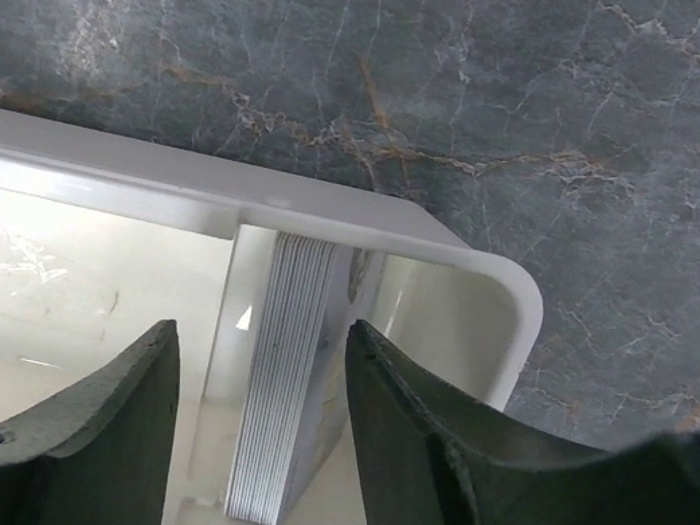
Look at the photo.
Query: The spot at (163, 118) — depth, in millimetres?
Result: Depth: 166 mm.
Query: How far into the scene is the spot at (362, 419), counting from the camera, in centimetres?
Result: Somewhere near 12.4 cm.
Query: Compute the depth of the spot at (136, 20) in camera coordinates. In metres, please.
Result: The depth is 0.155 m.
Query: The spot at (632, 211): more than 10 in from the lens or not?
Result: No.
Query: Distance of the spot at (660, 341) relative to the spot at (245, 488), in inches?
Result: roughly 5.8 in
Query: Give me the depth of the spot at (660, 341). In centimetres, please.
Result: Roughly 21.0 cm.
